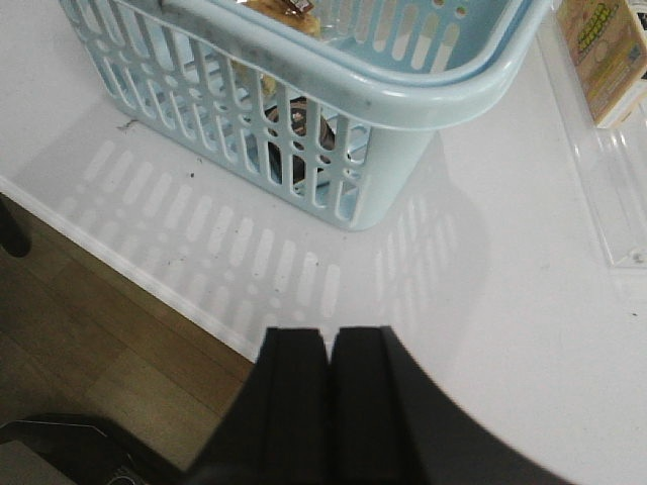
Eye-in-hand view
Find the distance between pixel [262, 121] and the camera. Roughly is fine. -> It's about 31 cm away.
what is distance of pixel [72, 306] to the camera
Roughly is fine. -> Close to 116 cm.
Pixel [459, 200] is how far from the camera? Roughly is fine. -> It's about 41 cm away.
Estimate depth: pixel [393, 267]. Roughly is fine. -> I'd estimate 38 cm.
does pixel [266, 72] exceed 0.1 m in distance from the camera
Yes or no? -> Yes.
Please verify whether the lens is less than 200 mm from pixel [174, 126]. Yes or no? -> No.
